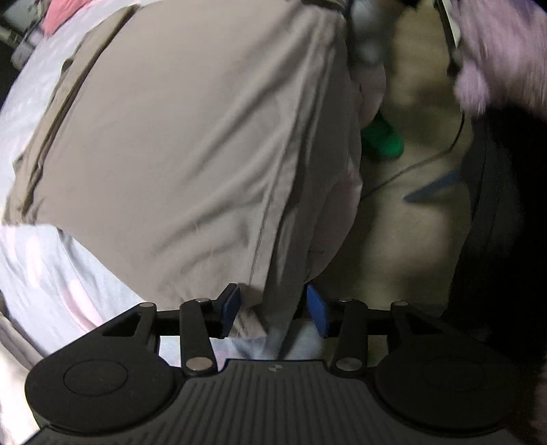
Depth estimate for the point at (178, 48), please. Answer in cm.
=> 21.0 cm
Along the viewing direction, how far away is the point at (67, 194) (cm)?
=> 22.0 cm
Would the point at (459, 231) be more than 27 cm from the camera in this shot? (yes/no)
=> yes
